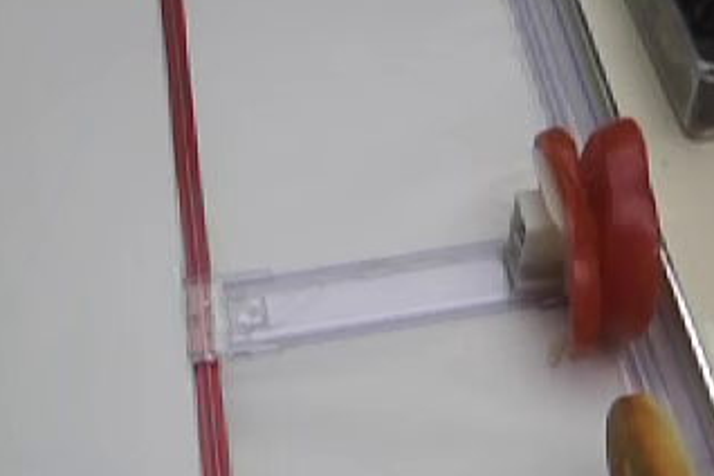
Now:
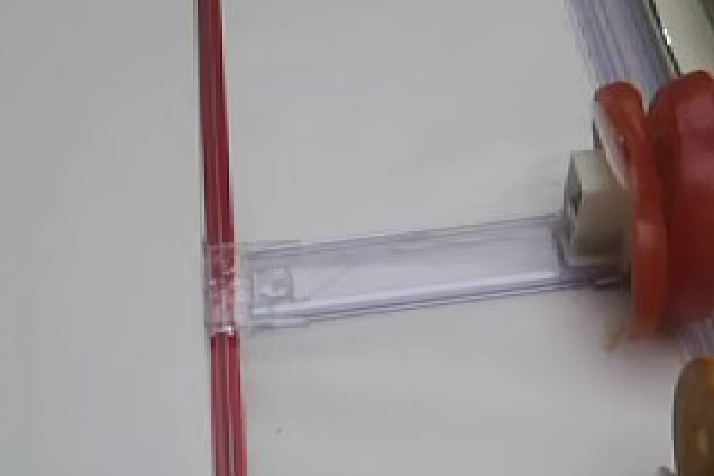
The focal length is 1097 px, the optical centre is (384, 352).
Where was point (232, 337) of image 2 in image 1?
[213, 364]
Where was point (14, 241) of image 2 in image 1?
[8, 275]
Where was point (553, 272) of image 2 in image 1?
[502, 294]
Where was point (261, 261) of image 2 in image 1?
[237, 290]
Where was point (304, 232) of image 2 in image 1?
[276, 260]
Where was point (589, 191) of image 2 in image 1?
[531, 229]
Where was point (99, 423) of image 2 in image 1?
[99, 447]
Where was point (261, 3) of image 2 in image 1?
[226, 31]
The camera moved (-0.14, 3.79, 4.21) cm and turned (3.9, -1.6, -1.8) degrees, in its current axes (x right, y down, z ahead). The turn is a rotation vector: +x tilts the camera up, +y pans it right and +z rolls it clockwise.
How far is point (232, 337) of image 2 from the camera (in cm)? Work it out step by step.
Same point in image 1: (213, 364)
Lens distortion: small
Corrected for the turn = (213, 364) rotated by (-3.9, 1.6, 1.8) degrees = (242, 434)
Disparity in y = 434 − 337 = 97 px
Pixels from centre = 434 − 352 = 82 px
Depth = (focal length × move down − pixels from centre × move ahead) ÷ disparity = (1097 × 3.79 − 82 × 4.21) ÷ 97 = (4157.63 − 345.22) ÷ 97 = 3812.41 ÷ 97 = 39.3 cm
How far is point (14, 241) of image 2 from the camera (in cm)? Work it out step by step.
Same point in image 1: (8, 275)
Lens distortion: small
Corrected for the turn = (8, 275) rotated by (-3.9, 1.6, 1.8) degrees = (44, 339)
Disparity in y = 339 − 241 = 98 px
Pixels from centre = 339 − 352 = -13 px
Depth = (focal length × move down − pixels from centre × move ahead) ÷ disparity = (1097 × 3.79 − (-13) × 4.21) ÷ 98 = (4157.63 − (-54.73)) ÷ 98 = 4212.36 ÷ 98 = 43.0 cm
